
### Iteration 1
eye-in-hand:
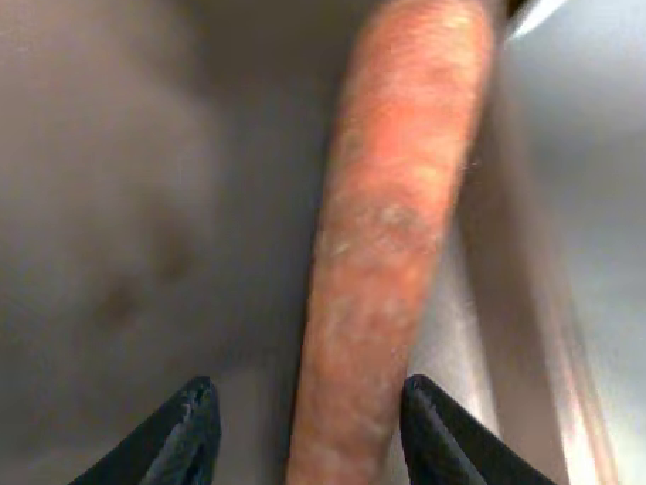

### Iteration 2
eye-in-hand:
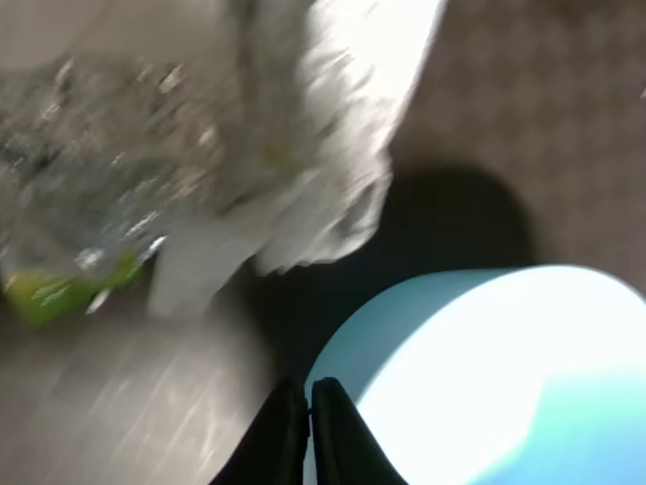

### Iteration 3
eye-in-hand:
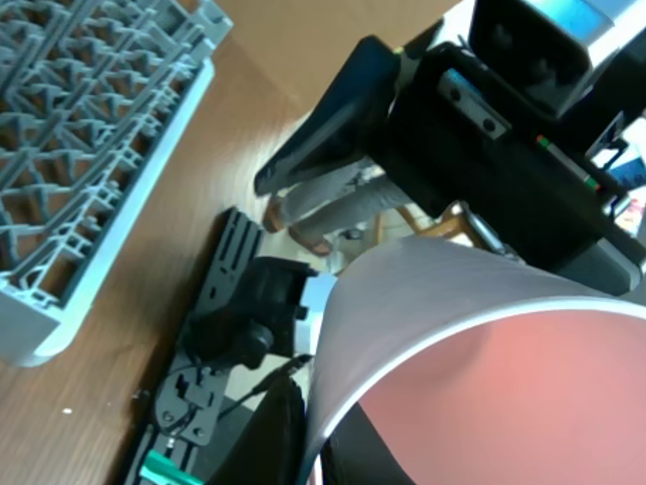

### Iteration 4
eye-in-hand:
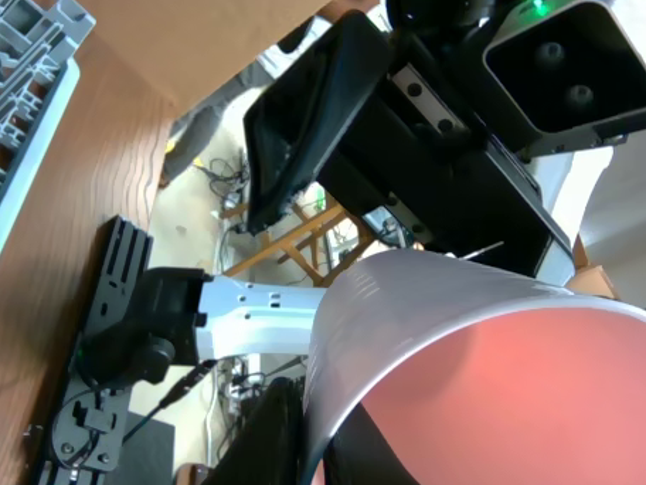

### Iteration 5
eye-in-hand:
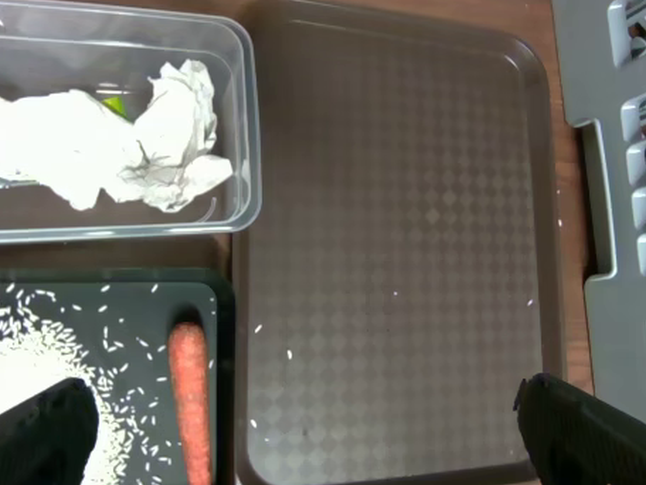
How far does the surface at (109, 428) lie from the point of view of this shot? About 31.9 centimeters
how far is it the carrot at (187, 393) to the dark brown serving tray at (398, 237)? About 21.4 centimeters
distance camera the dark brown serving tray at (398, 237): About 40.6 centimeters
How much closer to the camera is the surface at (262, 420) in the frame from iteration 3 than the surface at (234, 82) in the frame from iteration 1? 2.9 centimeters
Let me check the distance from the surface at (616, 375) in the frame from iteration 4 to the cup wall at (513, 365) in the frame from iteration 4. About 2.7 centimeters
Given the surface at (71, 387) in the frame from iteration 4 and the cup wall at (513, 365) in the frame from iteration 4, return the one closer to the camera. The cup wall at (513, 365) in the frame from iteration 4
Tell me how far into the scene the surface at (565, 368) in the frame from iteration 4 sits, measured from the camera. About 10.6 centimeters
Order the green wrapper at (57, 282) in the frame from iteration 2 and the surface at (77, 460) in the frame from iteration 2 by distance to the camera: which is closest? The green wrapper at (57, 282) in the frame from iteration 2
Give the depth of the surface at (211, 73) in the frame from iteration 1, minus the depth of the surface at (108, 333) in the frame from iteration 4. -32.0 centimeters
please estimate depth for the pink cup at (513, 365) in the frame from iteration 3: About 12.4 centimeters
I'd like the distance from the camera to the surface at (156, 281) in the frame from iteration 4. About 41.5 centimeters
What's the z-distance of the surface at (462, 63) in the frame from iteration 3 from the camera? About 19.8 centimeters
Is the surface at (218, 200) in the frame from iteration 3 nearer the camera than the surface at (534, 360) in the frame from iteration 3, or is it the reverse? The surface at (534, 360) in the frame from iteration 3
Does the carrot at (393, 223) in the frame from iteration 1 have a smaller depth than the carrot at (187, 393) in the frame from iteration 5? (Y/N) Y
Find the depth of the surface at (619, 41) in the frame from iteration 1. About 9.1 centimeters
